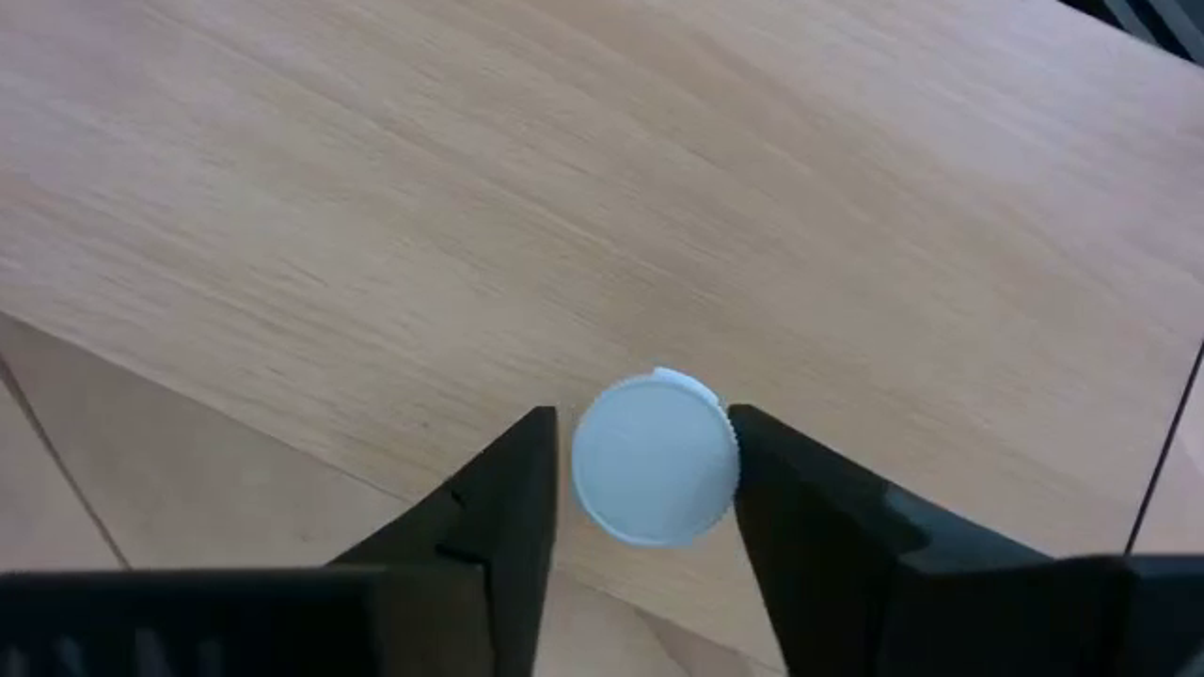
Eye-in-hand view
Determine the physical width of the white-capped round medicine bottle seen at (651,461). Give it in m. 0.026 m.
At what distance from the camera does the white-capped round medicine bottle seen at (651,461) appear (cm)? 9.5 cm.
